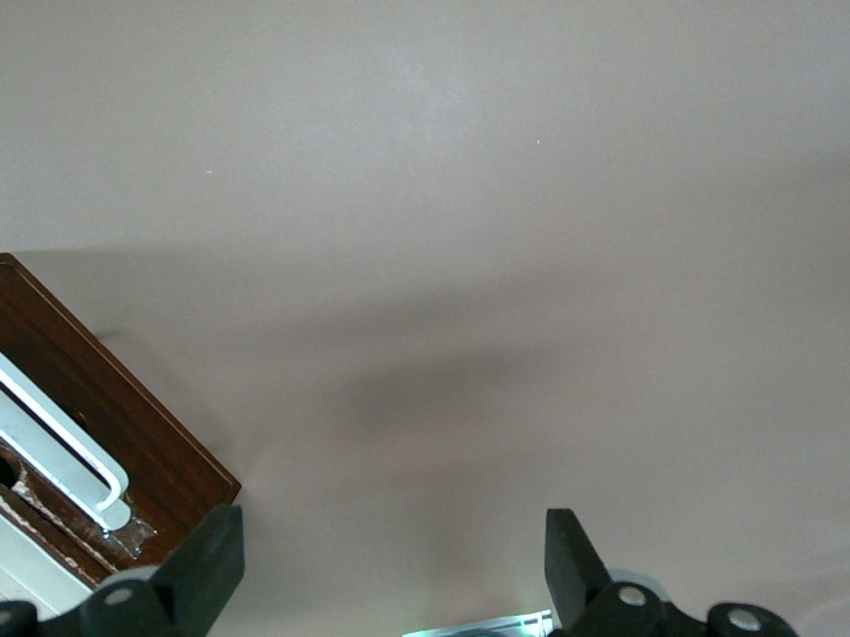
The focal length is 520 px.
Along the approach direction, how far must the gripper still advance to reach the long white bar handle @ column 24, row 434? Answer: 0.239 m
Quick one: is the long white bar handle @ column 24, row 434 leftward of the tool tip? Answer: Yes
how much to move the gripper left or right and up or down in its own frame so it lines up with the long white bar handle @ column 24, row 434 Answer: Left: 0.310 m, then down: 0.075 m
